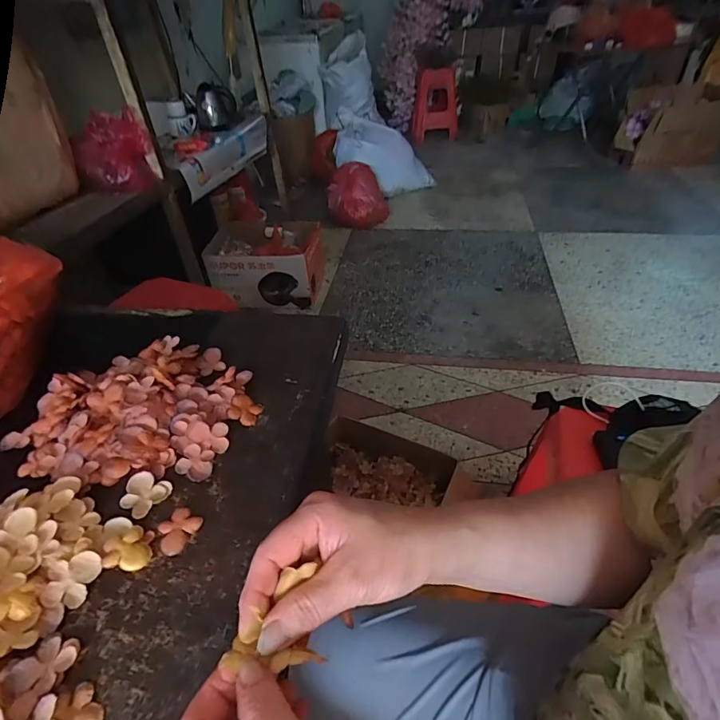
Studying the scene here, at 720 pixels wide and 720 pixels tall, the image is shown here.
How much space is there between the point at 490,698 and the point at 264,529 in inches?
10.22

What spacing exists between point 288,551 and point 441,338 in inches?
61.89

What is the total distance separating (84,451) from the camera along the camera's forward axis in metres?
0.391

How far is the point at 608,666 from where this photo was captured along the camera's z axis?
26.2cm

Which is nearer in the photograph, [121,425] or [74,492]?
[74,492]

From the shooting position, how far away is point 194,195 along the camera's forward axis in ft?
5.538

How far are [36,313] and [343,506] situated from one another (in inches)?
16.73

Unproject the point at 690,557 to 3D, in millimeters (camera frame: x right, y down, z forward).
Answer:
(166, 99, 223)

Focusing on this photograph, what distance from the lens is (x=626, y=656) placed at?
0.246 metres

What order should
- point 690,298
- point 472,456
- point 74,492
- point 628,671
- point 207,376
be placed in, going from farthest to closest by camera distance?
1. point 690,298
2. point 472,456
3. point 207,376
4. point 74,492
5. point 628,671

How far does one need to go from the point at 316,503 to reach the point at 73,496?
22.1 cm

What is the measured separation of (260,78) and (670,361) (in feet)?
7.011

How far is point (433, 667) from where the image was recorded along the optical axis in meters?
0.437

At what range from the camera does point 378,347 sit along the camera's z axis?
69.20 inches

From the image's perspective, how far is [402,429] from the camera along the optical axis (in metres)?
1.397

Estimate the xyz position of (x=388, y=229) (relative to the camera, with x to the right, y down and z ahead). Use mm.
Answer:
(156, -720, 2451)

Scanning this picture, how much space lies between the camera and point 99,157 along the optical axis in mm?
1312

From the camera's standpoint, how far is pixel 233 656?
23.3 cm

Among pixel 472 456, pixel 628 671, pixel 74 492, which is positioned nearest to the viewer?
pixel 628 671

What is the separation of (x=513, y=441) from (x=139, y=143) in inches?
57.56

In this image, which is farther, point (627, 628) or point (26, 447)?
point (26, 447)

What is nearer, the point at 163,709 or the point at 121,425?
the point at 163,709

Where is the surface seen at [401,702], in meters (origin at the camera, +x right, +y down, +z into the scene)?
(0.041, 0.337, 0.439)
